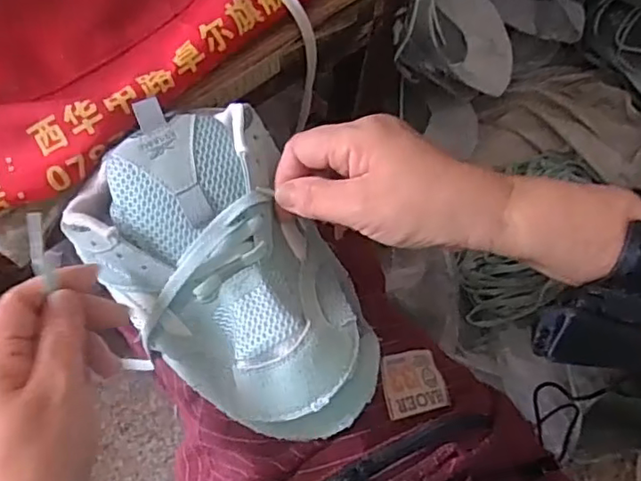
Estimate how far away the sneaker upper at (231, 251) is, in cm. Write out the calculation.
Edges: (135, 103), (321, 440)
Actual size ≈ 23.9 cm
Size in pixels = √((321 − 135)² + (440 − 103)²) = 385 px
Focal length ≈ 590 px
Depth = focal length × actual size / size in pixels = 590 × 23.9 / 385 = 36.6 cm
